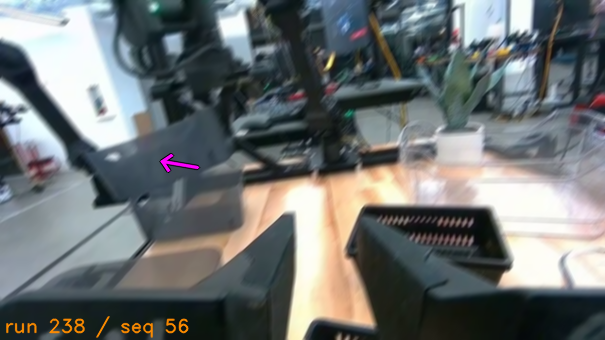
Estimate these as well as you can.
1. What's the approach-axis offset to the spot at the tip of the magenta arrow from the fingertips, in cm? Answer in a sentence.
Depth-wise, along the approach, the spot at the tip of the magenta arrow lies in front of the fingers by 34.4 centimeters.
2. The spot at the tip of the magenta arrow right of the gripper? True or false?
False
